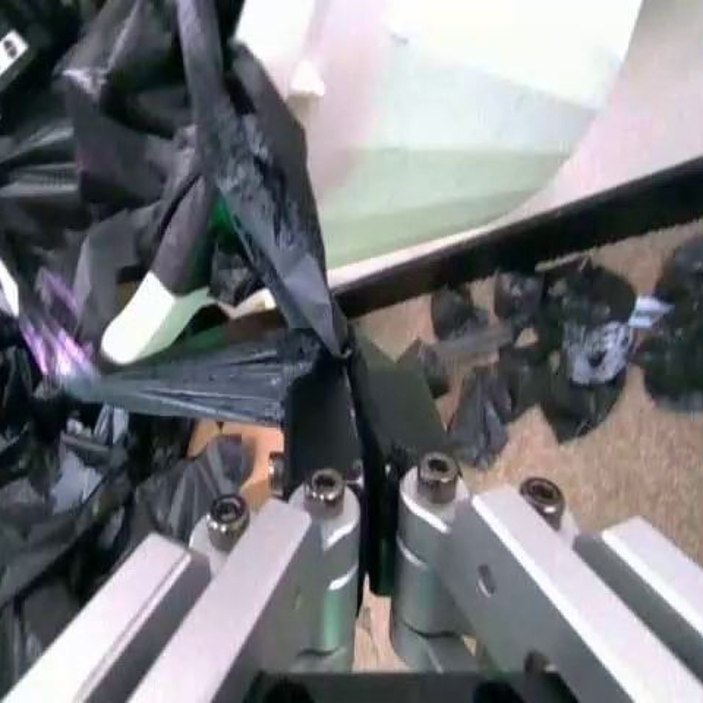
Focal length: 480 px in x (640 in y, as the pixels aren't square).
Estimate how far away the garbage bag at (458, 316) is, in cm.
57.0
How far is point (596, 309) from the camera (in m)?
0.449
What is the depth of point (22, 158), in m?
0.197
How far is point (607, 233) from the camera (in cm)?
46.8
